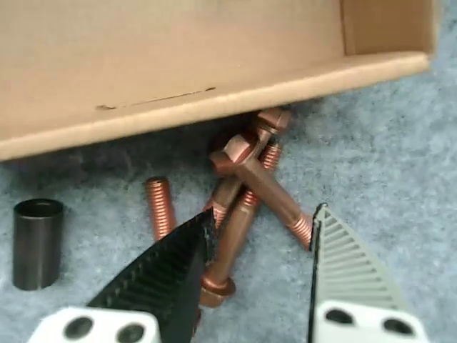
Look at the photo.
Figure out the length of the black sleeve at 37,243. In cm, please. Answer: 4 cm
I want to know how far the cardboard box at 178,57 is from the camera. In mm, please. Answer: 122 mm
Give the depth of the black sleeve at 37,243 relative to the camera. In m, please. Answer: 0.13 m
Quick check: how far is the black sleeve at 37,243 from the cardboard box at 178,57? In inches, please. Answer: 4 in
